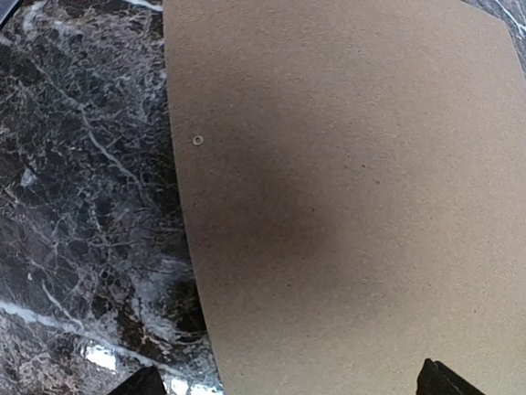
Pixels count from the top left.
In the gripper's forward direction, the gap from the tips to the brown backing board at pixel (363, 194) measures 0.08 meters.
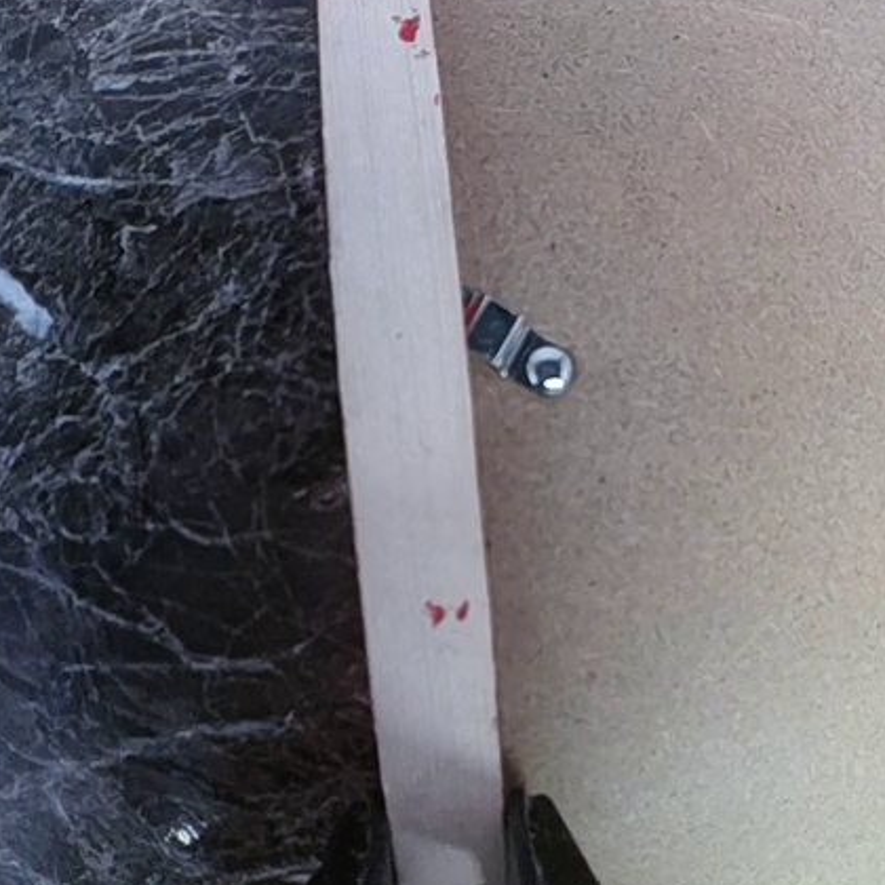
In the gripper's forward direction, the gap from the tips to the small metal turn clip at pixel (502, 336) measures 0.04 meters.
